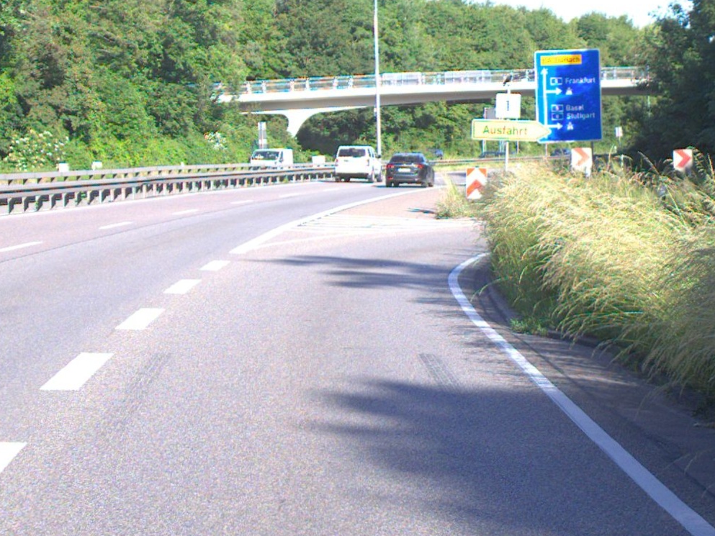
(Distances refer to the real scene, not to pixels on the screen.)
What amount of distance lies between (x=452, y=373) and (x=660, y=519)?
704cm

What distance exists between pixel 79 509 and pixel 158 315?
12.6m

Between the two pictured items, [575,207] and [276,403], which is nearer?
[276,403]

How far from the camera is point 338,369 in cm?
1780

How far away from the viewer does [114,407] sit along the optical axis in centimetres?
1485

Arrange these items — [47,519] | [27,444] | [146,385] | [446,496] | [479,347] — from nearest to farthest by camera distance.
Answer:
1. [47,519]
2. [446,496]
3. [27,444]
4. [146,385]
5. [479,347]

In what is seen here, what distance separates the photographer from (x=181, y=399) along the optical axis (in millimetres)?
15523

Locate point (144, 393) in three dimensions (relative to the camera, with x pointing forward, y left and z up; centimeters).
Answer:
(1584, 137, -80)

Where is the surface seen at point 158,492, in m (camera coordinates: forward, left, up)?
(11.16, 0.90, -1.01)

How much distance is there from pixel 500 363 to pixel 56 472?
689 cm

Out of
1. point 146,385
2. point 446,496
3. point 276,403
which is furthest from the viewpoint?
point 146,385

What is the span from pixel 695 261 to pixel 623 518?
4023 mm

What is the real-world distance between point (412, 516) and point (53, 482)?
1923 millimetres

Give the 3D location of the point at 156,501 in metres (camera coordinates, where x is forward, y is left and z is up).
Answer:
(10.85, 0.88, -1.02)

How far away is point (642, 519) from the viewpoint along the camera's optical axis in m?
10.6

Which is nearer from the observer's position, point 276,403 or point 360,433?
point 360,433

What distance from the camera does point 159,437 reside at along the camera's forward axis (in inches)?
528

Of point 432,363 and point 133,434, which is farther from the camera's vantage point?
point 432,363

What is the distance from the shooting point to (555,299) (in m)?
23.0

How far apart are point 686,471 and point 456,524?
2.31 metres

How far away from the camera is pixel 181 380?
16.7 m

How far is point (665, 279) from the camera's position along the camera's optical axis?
607 inches

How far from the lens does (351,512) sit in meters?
10.8
